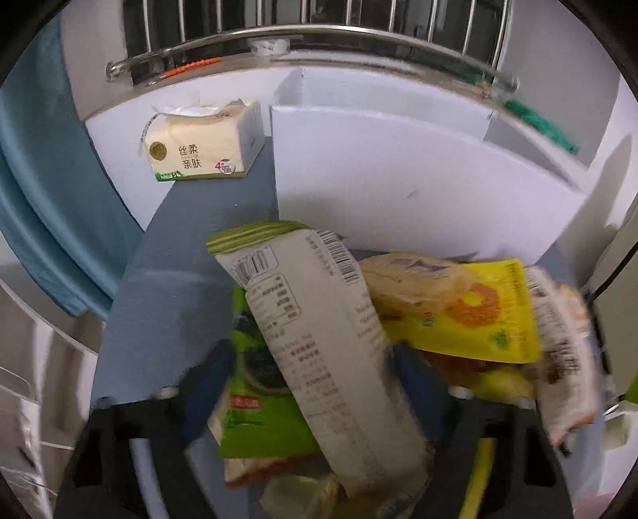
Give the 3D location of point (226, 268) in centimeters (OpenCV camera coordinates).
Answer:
(-4.3, -0.4, 11.6)

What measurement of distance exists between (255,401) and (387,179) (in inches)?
5.72

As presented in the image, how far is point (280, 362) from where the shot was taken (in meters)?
0.099

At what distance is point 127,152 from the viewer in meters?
0.319

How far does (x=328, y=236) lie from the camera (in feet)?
0.389

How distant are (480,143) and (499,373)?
137 millimetres

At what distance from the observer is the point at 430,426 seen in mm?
65

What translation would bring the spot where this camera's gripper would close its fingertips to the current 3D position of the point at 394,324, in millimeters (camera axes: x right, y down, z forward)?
(50, -6, 12)

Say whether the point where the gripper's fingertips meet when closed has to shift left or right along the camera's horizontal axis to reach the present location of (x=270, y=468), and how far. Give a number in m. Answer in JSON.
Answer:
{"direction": "left", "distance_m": 0.022}

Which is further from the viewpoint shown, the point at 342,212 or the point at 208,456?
the point at 342,212

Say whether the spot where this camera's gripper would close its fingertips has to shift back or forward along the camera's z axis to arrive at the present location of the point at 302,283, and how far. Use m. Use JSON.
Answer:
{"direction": "back", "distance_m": 0.027}

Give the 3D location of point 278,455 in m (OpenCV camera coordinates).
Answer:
(-0.017, 0.087, 0.095)

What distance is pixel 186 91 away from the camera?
0.252 metres

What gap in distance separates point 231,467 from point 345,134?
19.3cm

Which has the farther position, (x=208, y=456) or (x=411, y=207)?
(x=411, y=207)

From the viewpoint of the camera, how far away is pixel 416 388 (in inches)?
3.08

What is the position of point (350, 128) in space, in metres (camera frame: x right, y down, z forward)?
(0.019, -0.080, 0.114)

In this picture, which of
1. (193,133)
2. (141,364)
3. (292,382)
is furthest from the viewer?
(193,133)

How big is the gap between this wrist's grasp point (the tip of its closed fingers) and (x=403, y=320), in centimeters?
5.7

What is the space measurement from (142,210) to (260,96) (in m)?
0.378

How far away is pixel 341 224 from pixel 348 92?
0.674 feet

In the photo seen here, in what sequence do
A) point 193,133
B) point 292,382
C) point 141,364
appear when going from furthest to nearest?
1. point 193,133
2. point 141,364
3. point 292,382

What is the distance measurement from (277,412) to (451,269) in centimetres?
13.3

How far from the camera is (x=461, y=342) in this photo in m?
0.123

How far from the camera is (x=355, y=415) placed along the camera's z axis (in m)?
0.088

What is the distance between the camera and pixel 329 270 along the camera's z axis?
0.352 feet

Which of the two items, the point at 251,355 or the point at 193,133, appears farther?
the point at 193,133
